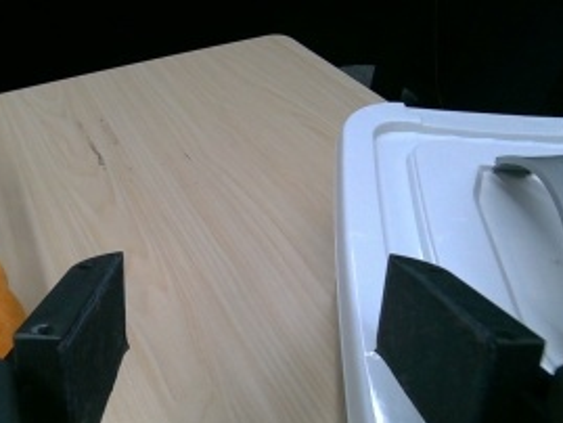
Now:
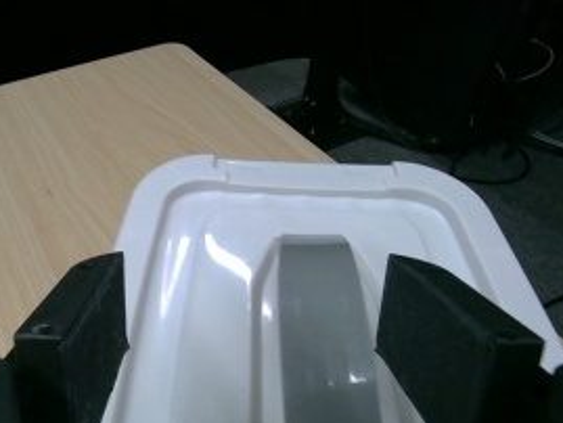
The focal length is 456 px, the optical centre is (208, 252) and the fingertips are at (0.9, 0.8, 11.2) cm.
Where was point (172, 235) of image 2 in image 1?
[384, 163]
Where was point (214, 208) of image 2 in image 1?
[411, 145]
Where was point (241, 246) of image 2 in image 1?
[447, 174]
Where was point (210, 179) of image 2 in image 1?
[407, 120]
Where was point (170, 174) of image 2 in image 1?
[371, 115]
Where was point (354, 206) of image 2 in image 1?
[539, 148]
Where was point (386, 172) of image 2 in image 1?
[562, 122]
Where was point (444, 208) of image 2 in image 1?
out of view
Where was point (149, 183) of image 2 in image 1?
[356, 120]
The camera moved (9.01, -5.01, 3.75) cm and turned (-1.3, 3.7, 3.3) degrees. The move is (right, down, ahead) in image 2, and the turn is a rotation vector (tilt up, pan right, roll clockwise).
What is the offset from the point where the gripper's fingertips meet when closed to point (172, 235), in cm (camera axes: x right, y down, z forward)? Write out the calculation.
Match in image 1: (384, 163)
Lens distortion: small
Corrected for the turn = (384, 163) rotated by (1.3, -3.7, -3.3) degrees = (346, 145)
Shift in x = 346 - 172 = 174 px
Pixels from centre = 346 - 208 = 138 px
Depth = (focal length · move right - pixels from centre · move ahead) / shift = (456 · 9.01 - 138 · 3.75) / 174 = (4108.56 - 517.5) / 174 = 3591.06 / 174 = 20.6 cm
Right of the camera = (x - centre x) · depth / focal length = (172 - 208) · 20.6 / 456 = -1.6 cm
Down from the camera = (y - centre y) · depth / focal length = (235 - 252) · 20.6 / 456 = -0.8 cm
Offset = (right, down, depth) - fingertips = (-1.6, -0.8, 20.6) - (0.9, 0.8, 11.2) = (-2.5, -1.6, 9.4) cm
Is that point where the fingertips would close? no
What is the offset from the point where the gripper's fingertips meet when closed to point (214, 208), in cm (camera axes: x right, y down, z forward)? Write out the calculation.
Match in image 1: (411, 145)
Lens distortion: small
Corrected for the turn = (411, 145) rotated by (1.3, -3.7, -3.3) degrees = (371, 126)
Shift in x = 371 - 214 = 157 px
Pixels from centre = 371 - 208 = 163 px
Depth = (focal length · move right - pixels from centre · move ahead) / shift = (456 · 9.01 - 163 · 3.75) / 157 = (4108.56 - 611.25) / 157 = 3497.31 / 157 = 22.3 cm
Right of the camera = (x - centre x) · depth / focal length = (214 - 208) · 22.3 / 456 = 0.3 cm
Down from the camera = (y - centre y) · depth / focal length = (208 - 252) · 22.3 / 456 = -2.2 cm
Offset = (right, down, depth) - fingertips = (0.3, -2.2, 22.3) - (0.9, 0.8, 11.2) = (-0.6, -3.0, 11.1) cm
Is that point where the fingertips would close? no
